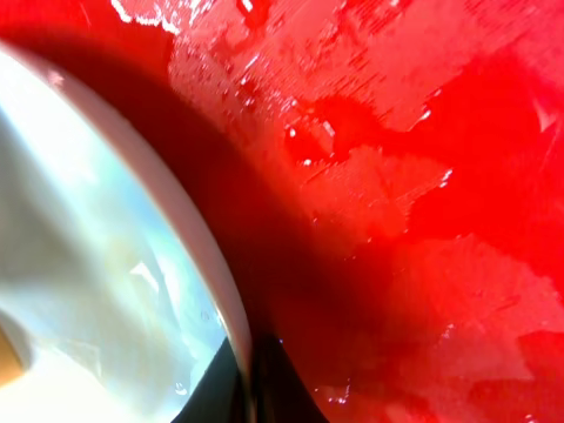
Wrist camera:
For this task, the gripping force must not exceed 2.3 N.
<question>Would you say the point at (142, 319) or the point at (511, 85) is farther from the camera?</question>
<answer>point at (142, 319)</answer>
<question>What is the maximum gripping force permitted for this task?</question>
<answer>2.3 N</answer>
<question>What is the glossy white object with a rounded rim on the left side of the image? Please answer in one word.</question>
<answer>Bowl</answer>
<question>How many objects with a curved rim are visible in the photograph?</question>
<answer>There is one object with a curved rim.</answer>
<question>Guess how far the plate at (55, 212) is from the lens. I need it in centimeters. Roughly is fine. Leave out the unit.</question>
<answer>10</answer>
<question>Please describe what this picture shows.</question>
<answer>The picture shows a close view of part of a glossy white dish beside a wet, shiny red surface, with dark gripper tips at the bottom edge.</answer>
